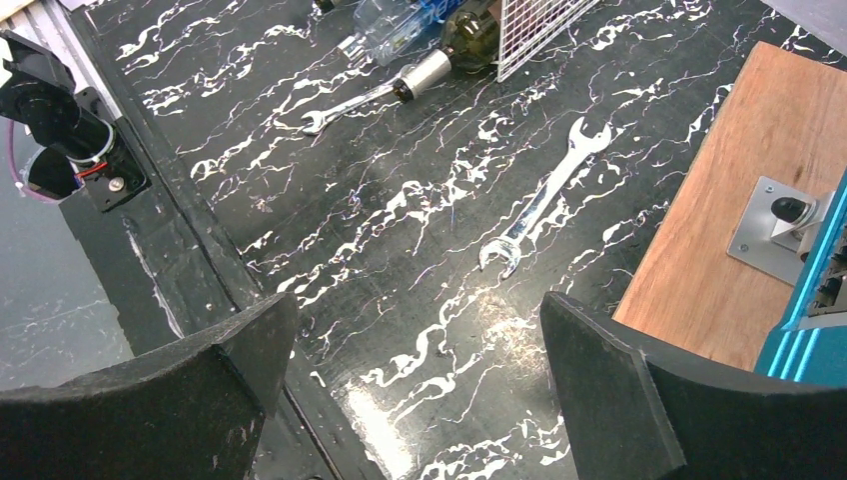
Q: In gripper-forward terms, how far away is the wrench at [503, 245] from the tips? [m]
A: Approx. 0.222 metres.
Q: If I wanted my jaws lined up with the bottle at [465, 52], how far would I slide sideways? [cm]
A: Looks like 5.5 centimetres to the right.
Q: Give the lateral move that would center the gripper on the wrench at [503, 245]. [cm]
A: For the wrench at [503, 245]: 9.2 centimetres to the right.
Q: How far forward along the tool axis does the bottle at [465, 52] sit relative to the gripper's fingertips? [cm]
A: Close to 40.7 centimetres.
